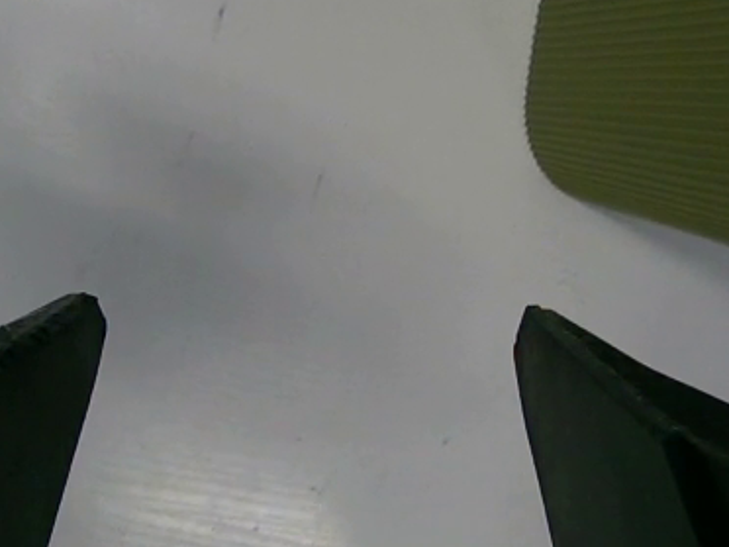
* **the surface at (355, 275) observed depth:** 370 mm.
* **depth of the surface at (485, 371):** 420 mm.
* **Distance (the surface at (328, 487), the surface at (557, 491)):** 277 mm.
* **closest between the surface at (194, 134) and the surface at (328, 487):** The surface at (194, 134).
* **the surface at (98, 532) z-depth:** 339 mm.
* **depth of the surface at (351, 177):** 357 mm.
